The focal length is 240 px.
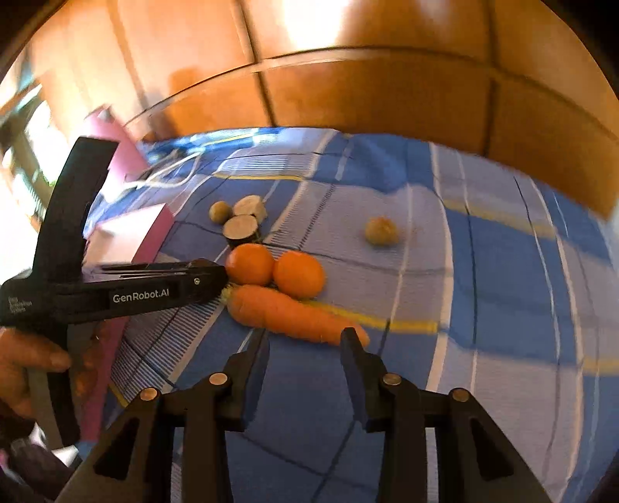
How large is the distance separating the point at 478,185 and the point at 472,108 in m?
0.15

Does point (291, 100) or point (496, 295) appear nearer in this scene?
point (496, 295)

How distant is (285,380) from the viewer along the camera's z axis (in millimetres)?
146

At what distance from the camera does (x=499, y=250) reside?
0.17 m

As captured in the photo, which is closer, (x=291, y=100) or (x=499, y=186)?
(x=499, y=186)

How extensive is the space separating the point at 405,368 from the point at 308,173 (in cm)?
24.9

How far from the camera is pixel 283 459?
4.34 inches

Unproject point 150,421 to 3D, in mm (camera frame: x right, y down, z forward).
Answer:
(-46, 46, 50)

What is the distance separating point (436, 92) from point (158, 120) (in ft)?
2.12

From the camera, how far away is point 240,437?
122 mm

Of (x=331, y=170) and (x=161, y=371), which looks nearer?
(x=161, y=371)

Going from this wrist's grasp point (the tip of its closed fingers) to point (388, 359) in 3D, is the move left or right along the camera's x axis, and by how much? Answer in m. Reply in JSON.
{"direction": "right", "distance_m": 0.054}

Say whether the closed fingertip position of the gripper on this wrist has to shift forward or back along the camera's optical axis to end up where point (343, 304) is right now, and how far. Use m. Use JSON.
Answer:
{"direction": "forward", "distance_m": 0.048}

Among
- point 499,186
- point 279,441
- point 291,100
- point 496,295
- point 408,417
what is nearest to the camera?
point 408,417

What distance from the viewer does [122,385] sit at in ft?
0.49

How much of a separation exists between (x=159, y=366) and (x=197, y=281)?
0.08 meters

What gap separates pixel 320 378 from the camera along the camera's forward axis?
144 mm

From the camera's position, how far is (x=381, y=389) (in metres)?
0.07

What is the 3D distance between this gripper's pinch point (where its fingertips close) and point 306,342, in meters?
0.04

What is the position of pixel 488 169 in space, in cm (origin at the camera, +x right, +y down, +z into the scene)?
(26.1, -14.2, 23.9)

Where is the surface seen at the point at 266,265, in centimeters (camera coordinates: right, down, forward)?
(-2.9, -0.3, 18.1)

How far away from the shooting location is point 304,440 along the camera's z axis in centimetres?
11.7

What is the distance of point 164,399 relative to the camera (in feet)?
0.21

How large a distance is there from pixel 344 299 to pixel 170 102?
23.90 inches

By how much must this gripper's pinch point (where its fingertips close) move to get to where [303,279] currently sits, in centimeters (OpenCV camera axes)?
(-0.2, -3.0, 4.2)

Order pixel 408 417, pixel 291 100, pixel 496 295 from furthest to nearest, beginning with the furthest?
pixel 291 100 > pixel 496 295 > pixel 408 417

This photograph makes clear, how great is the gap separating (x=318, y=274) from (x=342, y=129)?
12.41 inches
